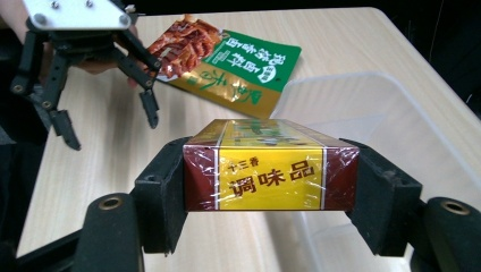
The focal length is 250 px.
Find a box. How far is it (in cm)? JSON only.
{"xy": [266, 166], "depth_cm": 8.0}
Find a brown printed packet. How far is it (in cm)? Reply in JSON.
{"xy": [230, 67], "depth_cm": 37.8}
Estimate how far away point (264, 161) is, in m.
0.080
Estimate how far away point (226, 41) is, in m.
0.411
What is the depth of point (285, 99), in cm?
27.2
